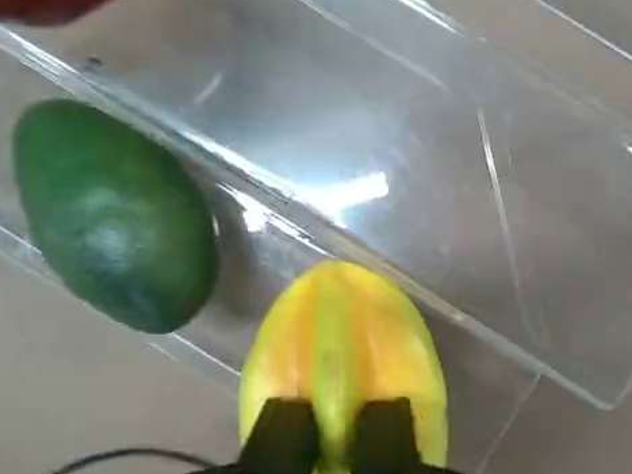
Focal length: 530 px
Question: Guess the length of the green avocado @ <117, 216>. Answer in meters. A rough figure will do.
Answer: about 0.08 m

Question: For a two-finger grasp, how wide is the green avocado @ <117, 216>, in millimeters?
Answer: about 57 mm

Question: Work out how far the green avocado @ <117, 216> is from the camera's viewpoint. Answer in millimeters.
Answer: about 167 mm

